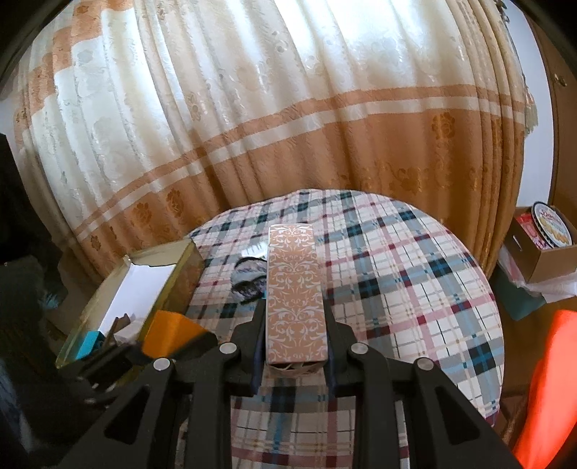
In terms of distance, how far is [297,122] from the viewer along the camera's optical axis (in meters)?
0.401

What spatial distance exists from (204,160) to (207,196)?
3.92 inches

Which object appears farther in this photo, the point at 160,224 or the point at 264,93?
the point at 160,224

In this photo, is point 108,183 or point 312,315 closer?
point 312,315

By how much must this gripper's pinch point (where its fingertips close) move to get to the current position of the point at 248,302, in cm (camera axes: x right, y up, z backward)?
(-5.3, -2.8, -13.1)

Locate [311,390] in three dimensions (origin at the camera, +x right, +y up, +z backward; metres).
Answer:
(0.016, -0.114, -0.152)

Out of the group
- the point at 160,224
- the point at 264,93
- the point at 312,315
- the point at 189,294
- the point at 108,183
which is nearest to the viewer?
the point at 312,315

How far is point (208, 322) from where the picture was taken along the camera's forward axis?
251 mm

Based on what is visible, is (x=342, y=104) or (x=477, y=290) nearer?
(x=477, y=290)

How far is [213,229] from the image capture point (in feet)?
1.475

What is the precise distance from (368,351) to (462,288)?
0.162 meters

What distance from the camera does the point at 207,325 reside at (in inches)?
9.71

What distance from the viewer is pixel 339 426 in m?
0.119

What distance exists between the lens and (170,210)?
0.557m

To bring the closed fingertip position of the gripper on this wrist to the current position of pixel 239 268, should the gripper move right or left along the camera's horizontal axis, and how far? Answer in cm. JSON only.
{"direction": "left", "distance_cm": 5.7}

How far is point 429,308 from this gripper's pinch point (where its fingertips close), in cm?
13.1

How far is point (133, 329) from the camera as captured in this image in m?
0.209

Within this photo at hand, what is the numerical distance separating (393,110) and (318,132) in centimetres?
22.0

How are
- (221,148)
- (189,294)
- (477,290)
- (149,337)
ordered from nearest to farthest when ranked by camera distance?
(149,337) < (477,290) < (189,294) < (221,148)

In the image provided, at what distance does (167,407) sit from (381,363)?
0.074 metres

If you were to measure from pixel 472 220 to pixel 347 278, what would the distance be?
52.9cm

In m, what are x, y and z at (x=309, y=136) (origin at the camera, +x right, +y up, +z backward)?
(0.037, 0.228, -0.407)

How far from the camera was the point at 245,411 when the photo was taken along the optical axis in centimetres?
15.0

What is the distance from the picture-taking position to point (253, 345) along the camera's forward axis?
0.080 m

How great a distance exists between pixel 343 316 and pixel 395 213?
17.9cm

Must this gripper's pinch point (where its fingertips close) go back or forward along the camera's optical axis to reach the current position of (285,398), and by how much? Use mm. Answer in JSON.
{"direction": "forward", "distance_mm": 23}

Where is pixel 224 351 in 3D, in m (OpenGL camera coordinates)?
(-0.025, -0.039, -0.075)
